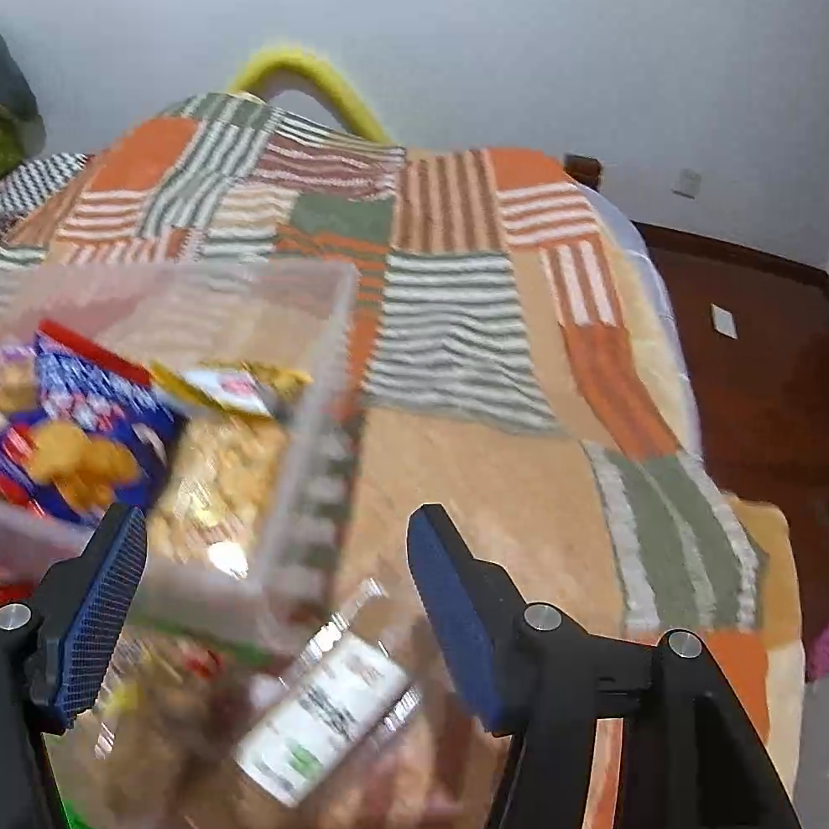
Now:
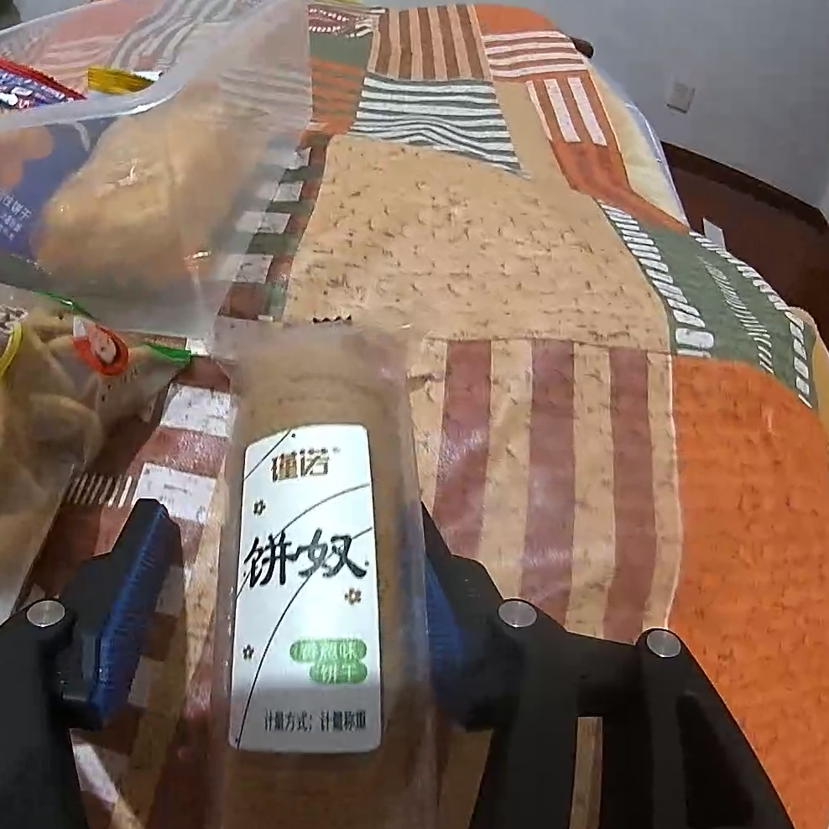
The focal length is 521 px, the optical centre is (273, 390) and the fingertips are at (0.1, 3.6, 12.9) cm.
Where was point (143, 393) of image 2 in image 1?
[234, 682]
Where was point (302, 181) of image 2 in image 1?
[344, 478]
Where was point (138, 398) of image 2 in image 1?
[231, 686]
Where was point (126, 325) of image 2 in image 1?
[215, 631]
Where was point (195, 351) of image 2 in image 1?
[270, 648]
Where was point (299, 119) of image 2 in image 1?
[337, 378]
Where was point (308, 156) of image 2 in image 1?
[348, 447]
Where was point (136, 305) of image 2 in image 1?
[222, 617]
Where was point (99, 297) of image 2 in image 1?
[193, 614]
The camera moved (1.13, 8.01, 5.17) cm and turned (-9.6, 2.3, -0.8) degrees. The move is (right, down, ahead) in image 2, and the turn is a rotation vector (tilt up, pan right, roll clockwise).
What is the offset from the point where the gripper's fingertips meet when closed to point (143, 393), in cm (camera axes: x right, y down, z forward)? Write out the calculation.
Same point in image 1: (234, 682)
Lens distortion: too large to triangulate
Estimated depth: about 13.5 cm
Right of the camera = (x - centre x) * depth / focal length = (143 - 273) * 13.5 / 521 = -3.4 cm
Down from the camera = (y - centre y) * depth / focal length = (393 - 390) * 13.5 / 521 = 0.1 cm
From the fingertips = (right, down, depth) - fingertips = (-3.4, 0.1, 13.5) - (0.1, 3.6, 12.9) = (-3.5, -3.5, 0.6) cm
Would the fingertips close on that exact spot? no
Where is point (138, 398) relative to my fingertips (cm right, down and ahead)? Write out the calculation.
Same point in image 1: (231, 686)
Lens distortion: too large to triangulate
Estimated depth: about 13.4 cm
Right of the camera = (x - centre x) * depth / focal length = (138 - 273) * 13.4 / 521 = -3.5 cm
Down from the camera = (y - centre y) * depth / focal length = (398 - 390) * 13.4 / 521 = 0.2 cm
From the fingertips = (right, down, depth) - fingertips = (-3.5, 0.2, 13.4) - (0.1, 3.6, 12.9) = (-3.6, -3.4, 0.5) cm
Would the fingertips close on that exact spot? no
